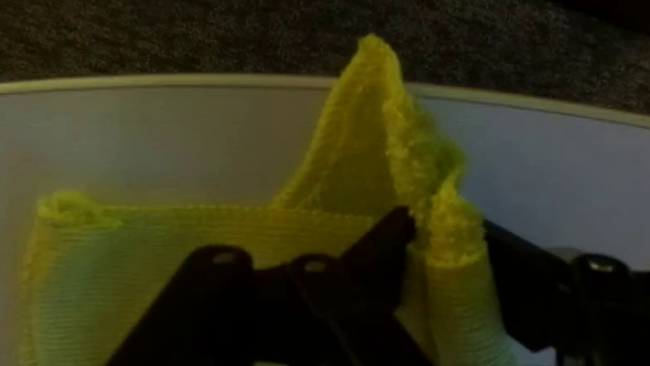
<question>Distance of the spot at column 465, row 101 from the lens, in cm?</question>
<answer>About 16.5 centimeters from the camera.</answer>
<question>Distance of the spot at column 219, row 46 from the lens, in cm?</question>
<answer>About 90.6 centimeters from the camera.</answer>
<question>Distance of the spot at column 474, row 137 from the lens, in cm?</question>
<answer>About 16.7 centimeters from the camera.</answer>
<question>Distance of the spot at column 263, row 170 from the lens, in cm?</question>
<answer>About 17.1 centimeters from the camera.</answer>
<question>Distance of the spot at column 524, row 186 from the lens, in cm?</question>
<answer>About 17.0 centimeters from the camera.</answer>
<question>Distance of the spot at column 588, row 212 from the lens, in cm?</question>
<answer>About 17.1 centimeters from the camera.</answer>
